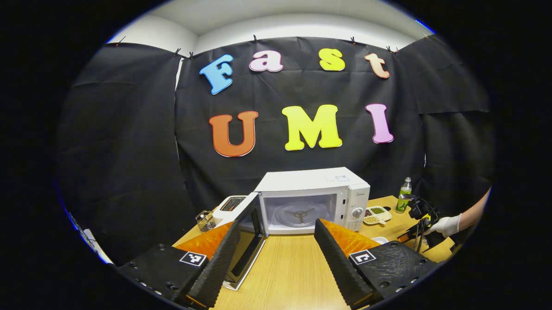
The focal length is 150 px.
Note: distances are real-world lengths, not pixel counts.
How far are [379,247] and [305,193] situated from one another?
0.417 metres

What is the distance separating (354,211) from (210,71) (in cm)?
127.3

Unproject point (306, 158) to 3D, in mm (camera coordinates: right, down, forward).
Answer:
(183, 25, 874)

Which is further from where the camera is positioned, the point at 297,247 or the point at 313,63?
the point at 313,63

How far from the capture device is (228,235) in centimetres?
10.2

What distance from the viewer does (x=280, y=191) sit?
479mm

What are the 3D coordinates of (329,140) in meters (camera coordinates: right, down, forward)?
(0.328, -0.105, 0.859)

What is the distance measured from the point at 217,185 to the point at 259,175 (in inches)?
11.21

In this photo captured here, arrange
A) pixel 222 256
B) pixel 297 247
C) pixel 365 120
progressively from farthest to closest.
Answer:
pixel 365 120 → pixel 297 247 → pixel 222 256

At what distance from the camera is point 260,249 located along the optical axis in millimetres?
452

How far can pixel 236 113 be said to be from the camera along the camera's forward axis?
87.9 centimetres

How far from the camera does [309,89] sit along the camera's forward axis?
33.46 inches

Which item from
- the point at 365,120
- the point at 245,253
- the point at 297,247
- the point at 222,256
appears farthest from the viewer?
the point at 365,120

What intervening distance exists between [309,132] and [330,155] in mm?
205

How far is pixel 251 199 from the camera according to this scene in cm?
44.6

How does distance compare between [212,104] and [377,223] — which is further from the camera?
[212,104]

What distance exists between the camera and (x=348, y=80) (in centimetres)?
81.9

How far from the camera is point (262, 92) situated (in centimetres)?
86.8

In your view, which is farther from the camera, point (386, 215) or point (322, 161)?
point (322, 161)

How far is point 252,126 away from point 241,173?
330 millimetres

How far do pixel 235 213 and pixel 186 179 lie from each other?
73.7 cm

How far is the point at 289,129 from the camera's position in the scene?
2.866 feet

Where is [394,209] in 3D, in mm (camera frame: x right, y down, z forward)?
(621, 321, 543)
